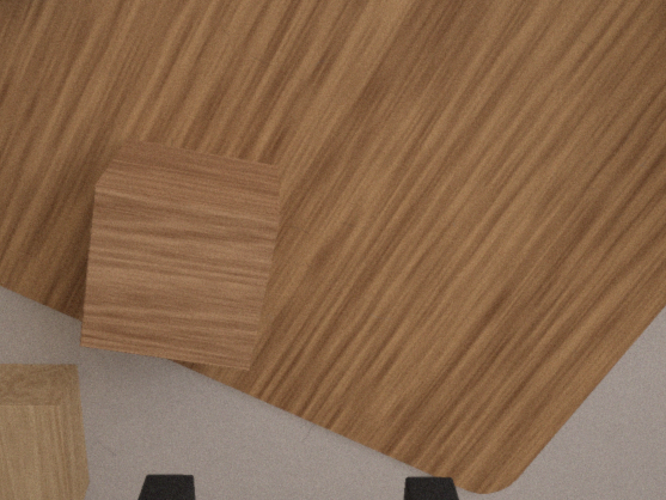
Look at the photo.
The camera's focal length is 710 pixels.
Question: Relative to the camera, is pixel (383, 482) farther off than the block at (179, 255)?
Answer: yes

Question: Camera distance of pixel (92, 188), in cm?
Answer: about 27.0 cm

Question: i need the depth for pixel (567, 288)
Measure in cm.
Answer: about 30.5 cm

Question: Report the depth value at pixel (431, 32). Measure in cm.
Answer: about 25.8 cm

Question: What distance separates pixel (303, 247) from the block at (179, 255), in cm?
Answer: about 7.4 cm

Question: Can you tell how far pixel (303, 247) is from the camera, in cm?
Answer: about 28.7 cm

